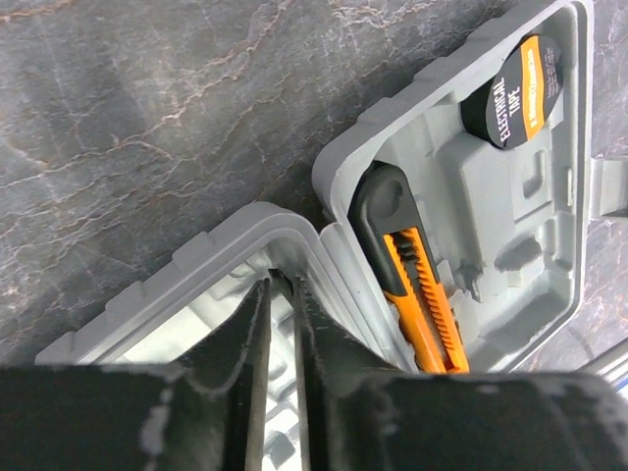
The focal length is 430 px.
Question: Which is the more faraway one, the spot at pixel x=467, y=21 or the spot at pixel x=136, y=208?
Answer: spot at pixel x=467, y=21

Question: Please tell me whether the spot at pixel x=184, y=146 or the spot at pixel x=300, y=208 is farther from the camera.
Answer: spot at pixel x=300, y=208

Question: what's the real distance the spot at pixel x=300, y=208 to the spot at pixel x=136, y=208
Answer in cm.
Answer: 5.9

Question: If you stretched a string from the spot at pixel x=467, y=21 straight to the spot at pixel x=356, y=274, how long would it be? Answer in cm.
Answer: 10.3

